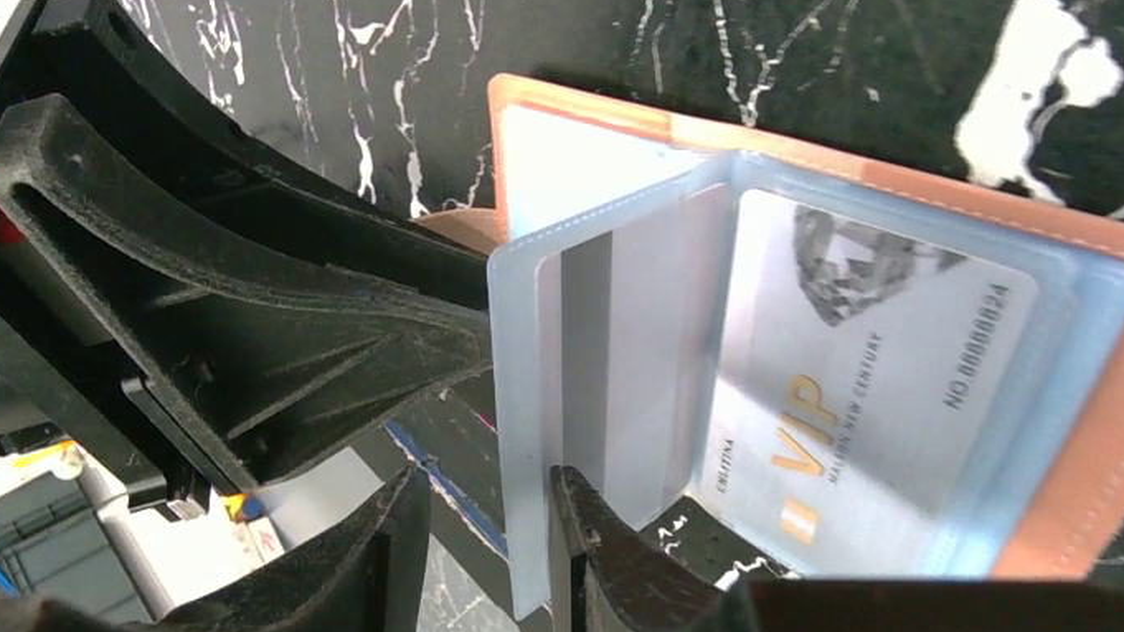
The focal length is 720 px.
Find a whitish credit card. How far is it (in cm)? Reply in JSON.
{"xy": [877, 320], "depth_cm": 13.0}
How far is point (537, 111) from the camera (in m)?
0.176
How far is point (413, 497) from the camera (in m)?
0.137
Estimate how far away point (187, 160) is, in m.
0.165
